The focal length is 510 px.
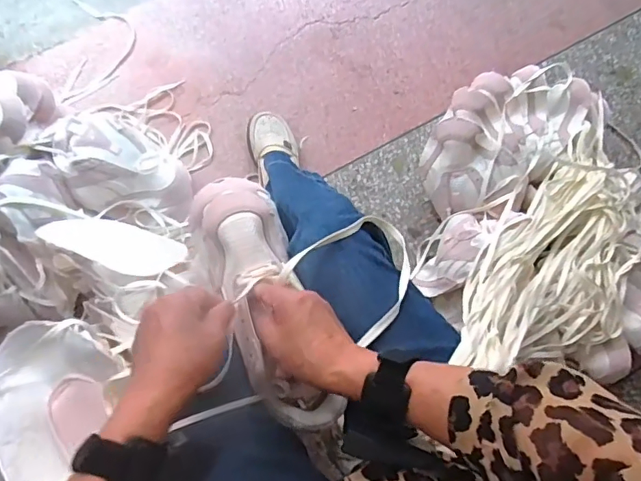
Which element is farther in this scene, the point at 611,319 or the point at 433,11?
the point at 433,11

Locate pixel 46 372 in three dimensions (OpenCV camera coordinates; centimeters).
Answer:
(-29.9, 14.5, 55.8)

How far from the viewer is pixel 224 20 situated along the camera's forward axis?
114.6cm

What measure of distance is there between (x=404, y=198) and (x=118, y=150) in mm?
548

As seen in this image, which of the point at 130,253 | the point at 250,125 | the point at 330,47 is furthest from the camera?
the point at 330,47

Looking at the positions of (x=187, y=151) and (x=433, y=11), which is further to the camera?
(x=433, y=11)

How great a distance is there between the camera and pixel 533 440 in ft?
1.020

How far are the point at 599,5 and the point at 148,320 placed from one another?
134.6cm

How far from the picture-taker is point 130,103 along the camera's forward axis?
3.497 feet

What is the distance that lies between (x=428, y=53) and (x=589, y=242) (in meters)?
0.556

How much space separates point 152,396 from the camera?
34.1 centimetres

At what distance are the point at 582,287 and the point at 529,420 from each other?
1.900 feet

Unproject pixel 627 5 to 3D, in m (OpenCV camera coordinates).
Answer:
(0.769, -0.587, 1.267)

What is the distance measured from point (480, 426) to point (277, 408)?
0.721 ft

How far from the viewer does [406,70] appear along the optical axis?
1118 millimetres

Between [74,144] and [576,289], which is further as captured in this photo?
[74,144]

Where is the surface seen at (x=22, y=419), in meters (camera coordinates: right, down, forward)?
(-0.320, 0.192, 0.546)

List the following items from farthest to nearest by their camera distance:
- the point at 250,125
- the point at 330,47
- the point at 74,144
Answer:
1. the point at 330,47
2. the point at 250,125
3. the point at 74,144

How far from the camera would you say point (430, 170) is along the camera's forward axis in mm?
939

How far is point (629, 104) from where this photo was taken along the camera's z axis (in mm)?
1174

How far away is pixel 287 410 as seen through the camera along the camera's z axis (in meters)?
0.497

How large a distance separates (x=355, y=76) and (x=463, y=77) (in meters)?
0.237

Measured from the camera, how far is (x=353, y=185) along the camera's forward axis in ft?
3.363
